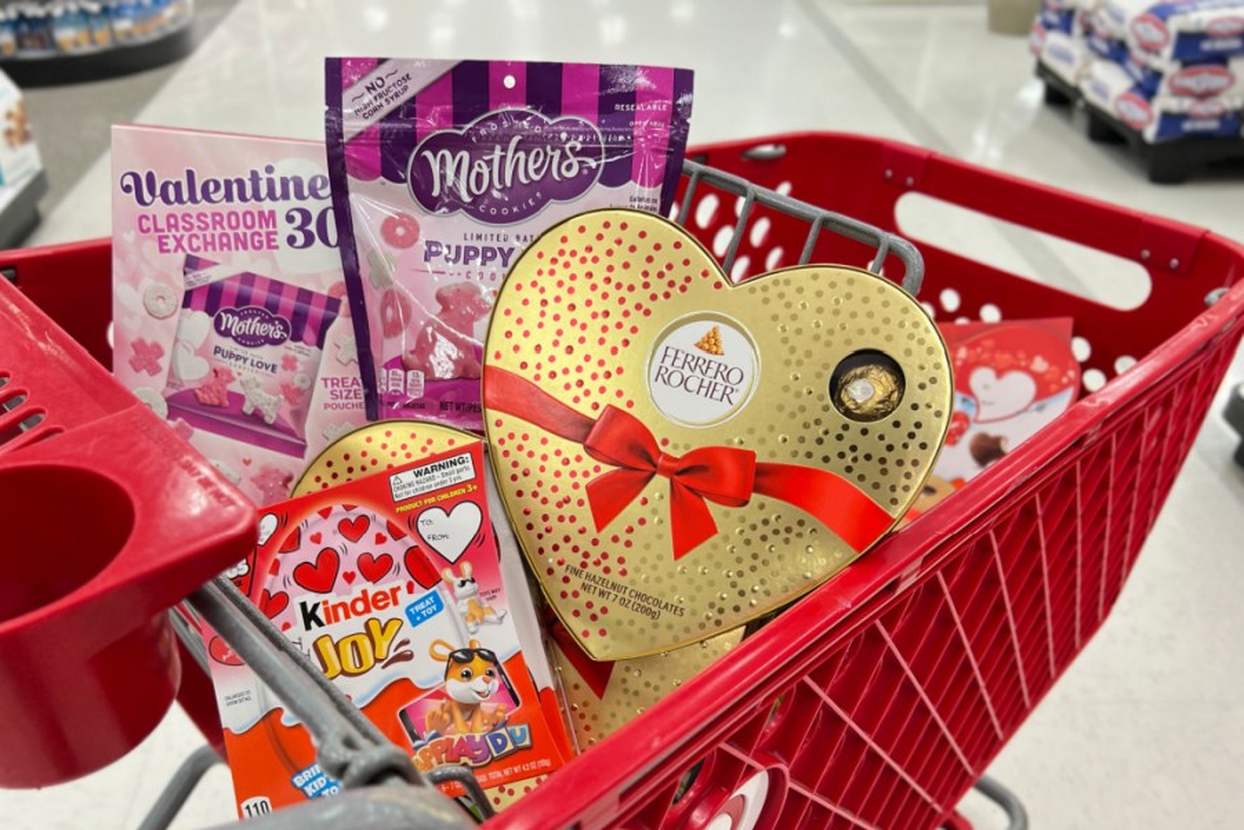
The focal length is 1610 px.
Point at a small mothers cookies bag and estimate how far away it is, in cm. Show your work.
Location: (477, 198)
Opposite edges: (355, 326), (601, 65)
Span in the image = sqrt((601 - 355)^2 + (326 - 65)^2) = 359 px
Real span ≈ 18.9 cm
Distance from the camera = focal length * real span / span in the image = 1610 * 18.9 / 359 = 84.8 cm
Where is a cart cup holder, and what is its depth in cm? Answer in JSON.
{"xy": [7, 546], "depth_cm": 59.8}
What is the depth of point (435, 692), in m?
0.754
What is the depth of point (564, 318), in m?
0.809
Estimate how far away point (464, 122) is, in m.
0.840
